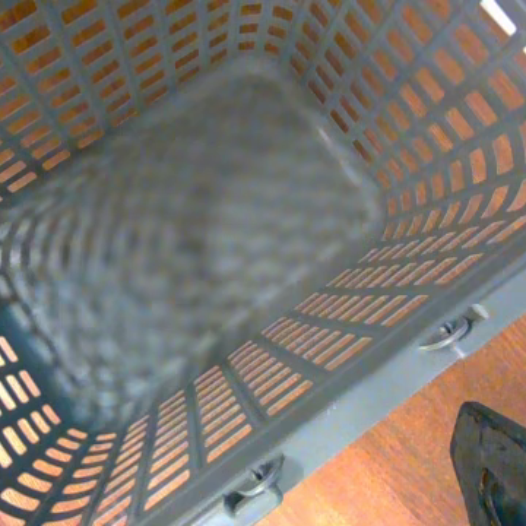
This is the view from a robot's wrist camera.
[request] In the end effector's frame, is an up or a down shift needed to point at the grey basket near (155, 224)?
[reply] Down
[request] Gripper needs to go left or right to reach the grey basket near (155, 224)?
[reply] Left
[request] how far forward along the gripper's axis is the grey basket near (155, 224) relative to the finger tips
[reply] 35.1 cm
